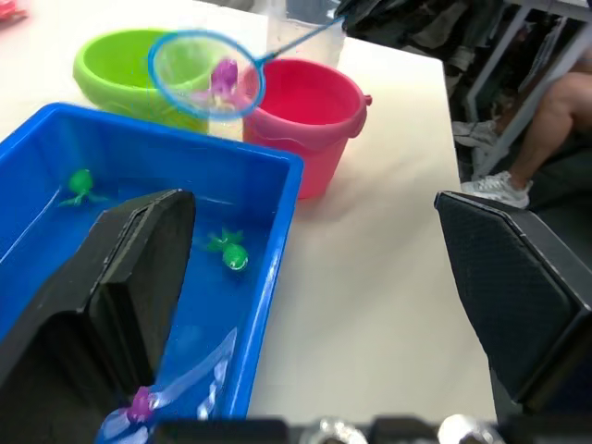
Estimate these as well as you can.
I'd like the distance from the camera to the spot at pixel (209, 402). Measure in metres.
~0.215 m
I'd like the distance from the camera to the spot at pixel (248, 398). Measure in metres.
~0.171 m
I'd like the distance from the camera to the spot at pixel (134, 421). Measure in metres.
~0.198 m
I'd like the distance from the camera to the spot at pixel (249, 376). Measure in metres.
~0.177 m
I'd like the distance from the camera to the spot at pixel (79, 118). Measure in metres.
~0.268 m
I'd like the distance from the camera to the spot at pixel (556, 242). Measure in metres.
~0.065 m
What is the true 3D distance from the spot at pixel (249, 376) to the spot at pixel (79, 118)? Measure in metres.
~0.223 m
